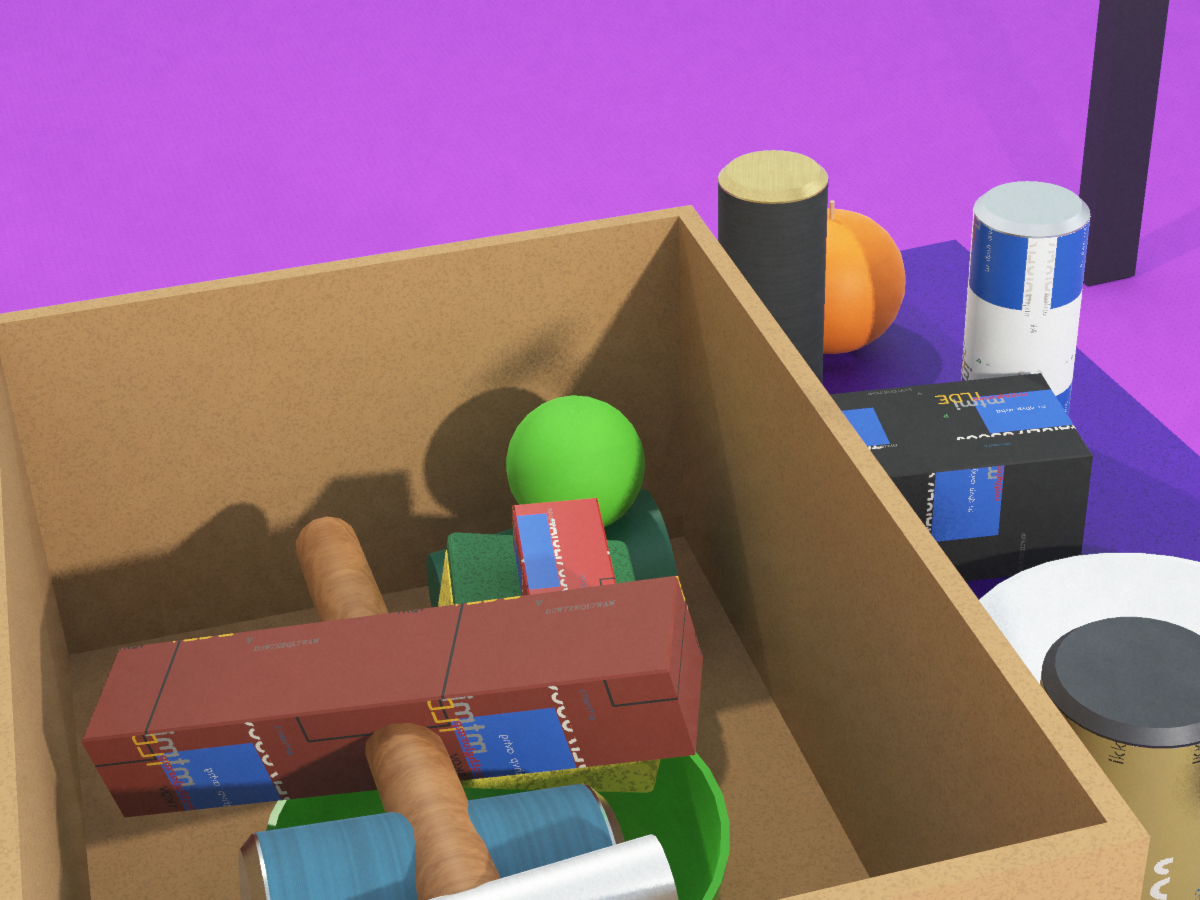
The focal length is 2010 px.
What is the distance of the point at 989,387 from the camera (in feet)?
3.055

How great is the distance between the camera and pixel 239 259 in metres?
2.644

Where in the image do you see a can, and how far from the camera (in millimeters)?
(1025, 284), 925 millimeters

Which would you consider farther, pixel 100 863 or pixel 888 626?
pixel 100 863

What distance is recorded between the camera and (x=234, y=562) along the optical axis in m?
0.883

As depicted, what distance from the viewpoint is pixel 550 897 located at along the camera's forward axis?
54.7 cm

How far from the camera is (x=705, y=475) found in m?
0.885

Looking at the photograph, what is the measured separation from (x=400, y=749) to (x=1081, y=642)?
0.233 m

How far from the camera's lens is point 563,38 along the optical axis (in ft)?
10.665

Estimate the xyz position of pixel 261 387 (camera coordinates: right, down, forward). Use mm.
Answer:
(-141, -26, 841)

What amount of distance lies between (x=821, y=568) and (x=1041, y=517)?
189 mm

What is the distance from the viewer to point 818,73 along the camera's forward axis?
3095mm

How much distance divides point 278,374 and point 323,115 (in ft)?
7.396

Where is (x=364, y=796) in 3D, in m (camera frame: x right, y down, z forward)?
(-0.088, 0.130, 0.752)

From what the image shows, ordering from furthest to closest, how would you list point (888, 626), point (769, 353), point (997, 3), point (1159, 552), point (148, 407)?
point (997, 3), point (1159, 552), point (148, 407), point (769, 353), point (888, 626)

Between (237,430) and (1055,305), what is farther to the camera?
(1055,305)

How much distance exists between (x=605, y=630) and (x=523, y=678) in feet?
0.100

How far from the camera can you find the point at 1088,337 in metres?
2.399
